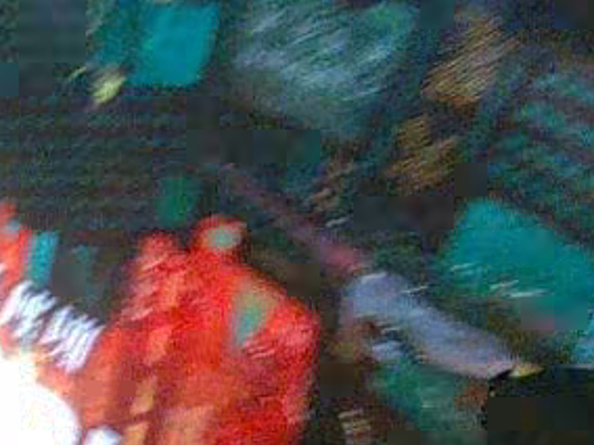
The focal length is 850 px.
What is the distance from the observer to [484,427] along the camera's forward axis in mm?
111

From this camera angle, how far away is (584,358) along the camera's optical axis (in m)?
0.114

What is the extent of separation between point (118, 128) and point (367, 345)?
58 mm

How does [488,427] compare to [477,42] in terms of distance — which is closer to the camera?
[488,427]

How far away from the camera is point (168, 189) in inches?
5.46

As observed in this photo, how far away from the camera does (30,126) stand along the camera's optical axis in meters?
0.152

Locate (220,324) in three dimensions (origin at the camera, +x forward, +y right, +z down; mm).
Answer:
(130, -12, 16)

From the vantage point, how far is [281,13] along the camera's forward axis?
141 millimetres

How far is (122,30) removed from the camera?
0.152 meters

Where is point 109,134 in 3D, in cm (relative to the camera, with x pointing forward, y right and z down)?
(14.6, -3.2, -1.5)

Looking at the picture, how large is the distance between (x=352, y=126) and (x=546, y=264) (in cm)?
3.5

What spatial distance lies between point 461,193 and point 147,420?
0.188 ft

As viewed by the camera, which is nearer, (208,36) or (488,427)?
(488,427)

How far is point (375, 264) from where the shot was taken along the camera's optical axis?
12.6cm

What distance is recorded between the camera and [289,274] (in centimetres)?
12.9

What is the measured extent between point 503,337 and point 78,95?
0.083m

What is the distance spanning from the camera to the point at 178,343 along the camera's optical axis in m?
0.131

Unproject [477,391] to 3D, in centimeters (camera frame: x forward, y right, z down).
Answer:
(11.7, 2.4, 2.3)

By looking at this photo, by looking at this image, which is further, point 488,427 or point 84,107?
point 84,107

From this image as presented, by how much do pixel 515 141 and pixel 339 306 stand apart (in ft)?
0.107

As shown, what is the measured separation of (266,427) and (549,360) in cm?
4.0
